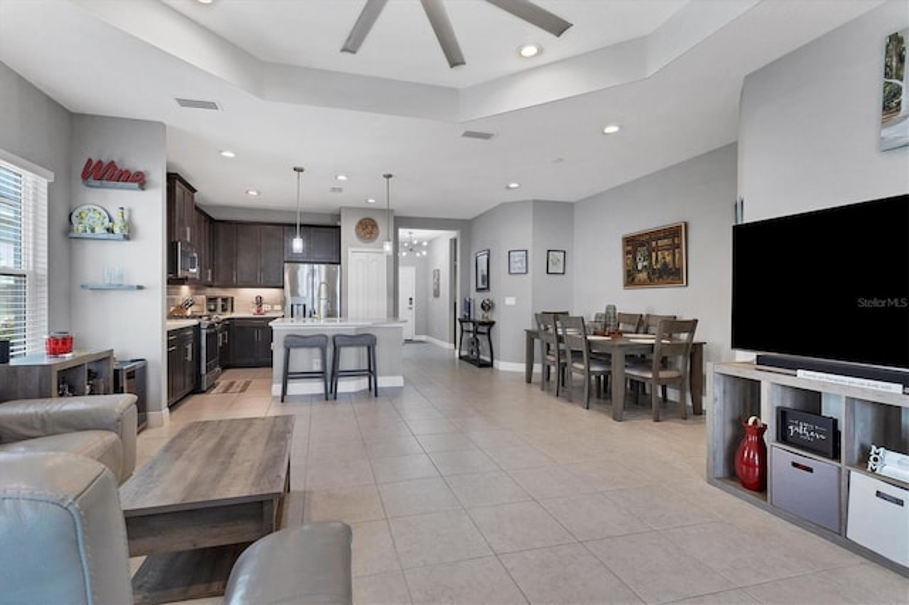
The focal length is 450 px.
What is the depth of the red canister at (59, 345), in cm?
307.5
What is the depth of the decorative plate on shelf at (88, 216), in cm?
375.6
